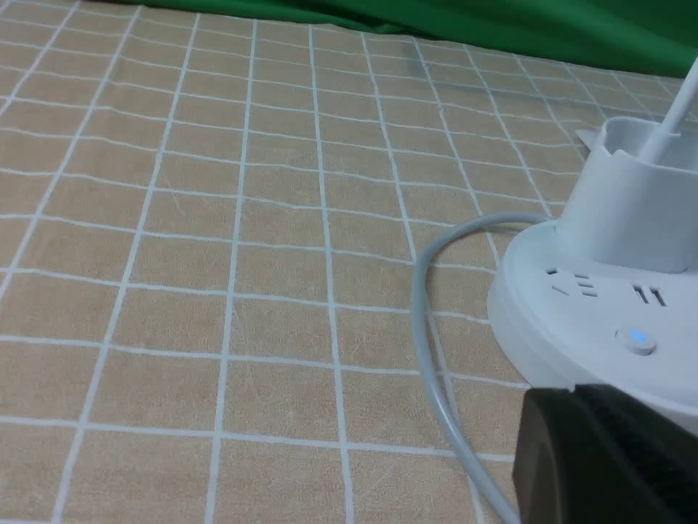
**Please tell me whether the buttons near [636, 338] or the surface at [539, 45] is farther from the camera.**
I'd go with the surface at [539, 45].

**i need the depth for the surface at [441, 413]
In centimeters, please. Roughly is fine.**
Estimated at 28 cm.

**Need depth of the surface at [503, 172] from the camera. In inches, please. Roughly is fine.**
18 in, roughly.

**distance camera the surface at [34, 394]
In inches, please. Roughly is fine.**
10 in.

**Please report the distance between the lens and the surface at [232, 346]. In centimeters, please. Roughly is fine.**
Approximately 29 cm.

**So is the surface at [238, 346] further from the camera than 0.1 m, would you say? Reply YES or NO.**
YES.

